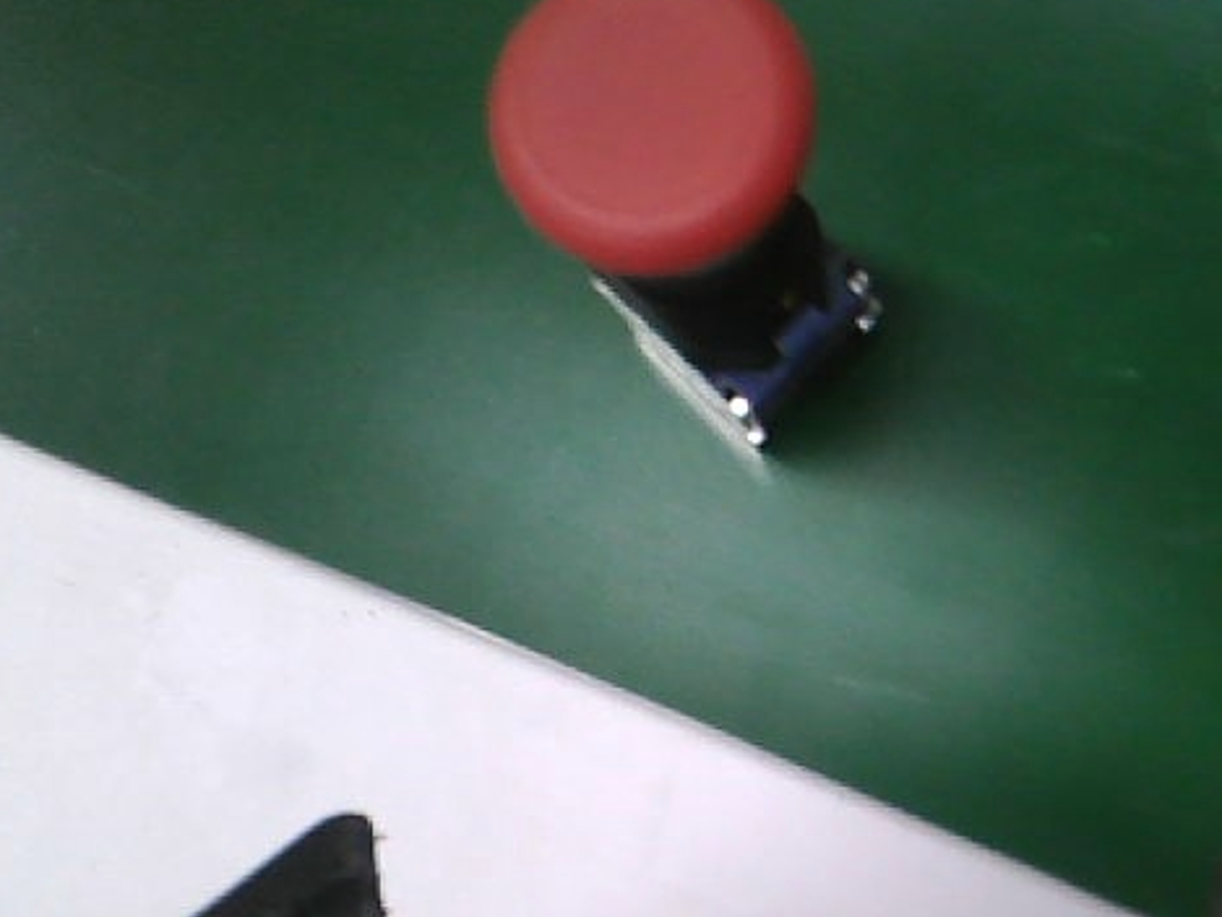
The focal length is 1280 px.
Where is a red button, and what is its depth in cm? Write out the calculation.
Pixel: (652, 89)
Endpoints: (491, 118), (811, 118)
Size in pixels = 811 − 491 = 320 px
Real size ≈ 3.4 cm
Depth = focal length × real size / size in pixels = 1280 × 3.4 / 320 = 13.6 cm
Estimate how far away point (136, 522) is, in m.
0.30
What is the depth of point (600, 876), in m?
0.28
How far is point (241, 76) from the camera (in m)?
0.24
